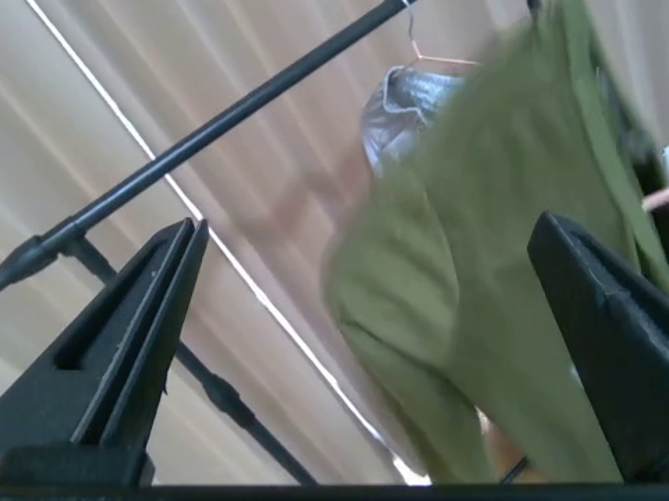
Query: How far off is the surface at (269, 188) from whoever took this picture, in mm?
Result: 804mm
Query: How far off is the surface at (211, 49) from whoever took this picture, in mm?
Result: 683mm
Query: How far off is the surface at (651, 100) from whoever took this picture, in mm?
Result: 1121mm
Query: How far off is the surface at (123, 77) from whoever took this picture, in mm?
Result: 641mm
